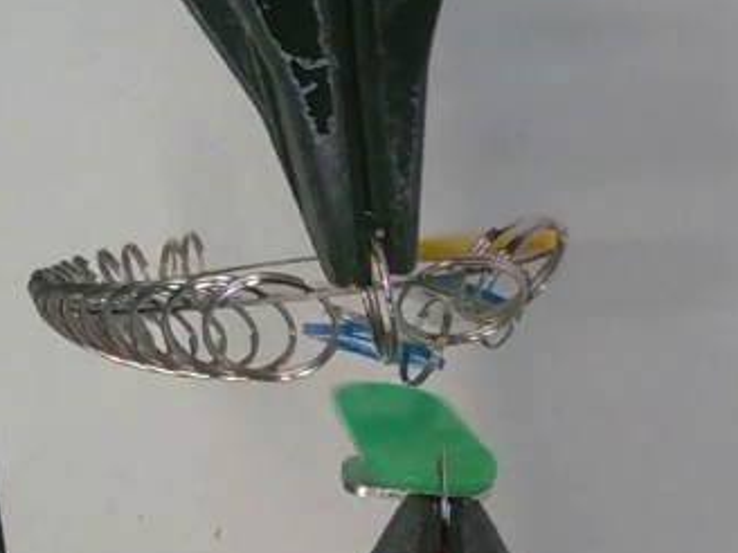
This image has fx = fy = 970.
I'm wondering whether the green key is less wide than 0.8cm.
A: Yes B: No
B

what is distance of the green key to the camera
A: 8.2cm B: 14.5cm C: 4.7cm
B

